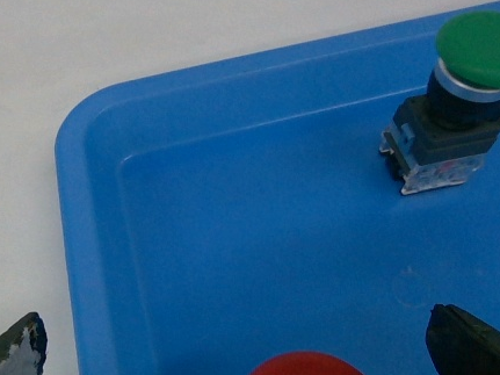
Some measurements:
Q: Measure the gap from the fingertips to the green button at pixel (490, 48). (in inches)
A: 6
